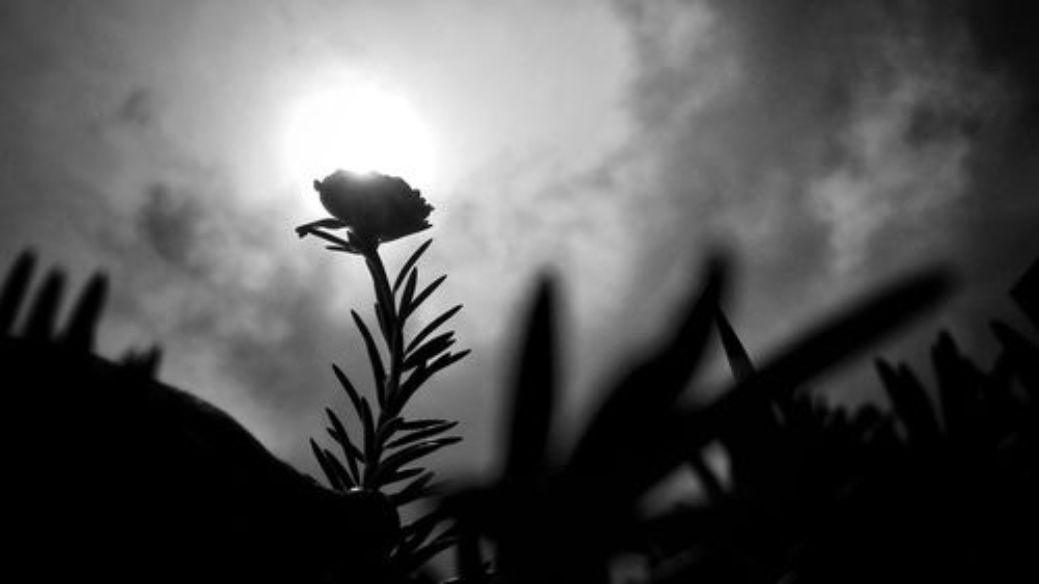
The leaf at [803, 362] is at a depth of 4.4 centimetres.
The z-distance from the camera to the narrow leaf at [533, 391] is 5.2 centimetres.
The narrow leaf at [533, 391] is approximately 0.3 centimetres in width.
